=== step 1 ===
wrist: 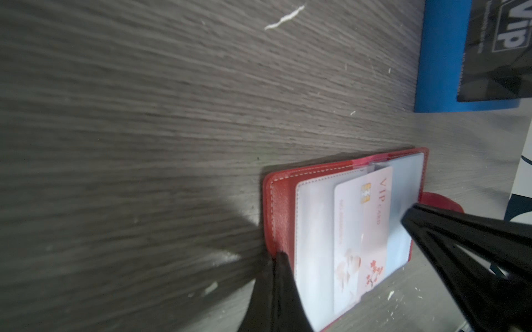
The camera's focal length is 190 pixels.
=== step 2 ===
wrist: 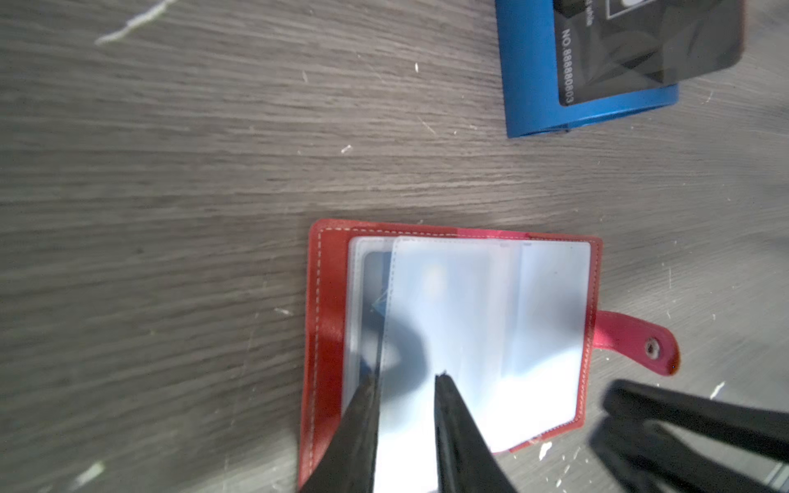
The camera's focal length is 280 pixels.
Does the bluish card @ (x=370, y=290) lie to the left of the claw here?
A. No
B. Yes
B. Yes
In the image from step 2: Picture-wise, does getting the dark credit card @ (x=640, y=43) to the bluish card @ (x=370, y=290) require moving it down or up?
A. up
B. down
B. down
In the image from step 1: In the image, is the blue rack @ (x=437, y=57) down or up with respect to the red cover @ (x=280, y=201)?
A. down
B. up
B. up
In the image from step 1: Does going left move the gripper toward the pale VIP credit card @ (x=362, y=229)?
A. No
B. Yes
A. No
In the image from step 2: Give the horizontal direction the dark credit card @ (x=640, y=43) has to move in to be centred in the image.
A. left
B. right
A. left
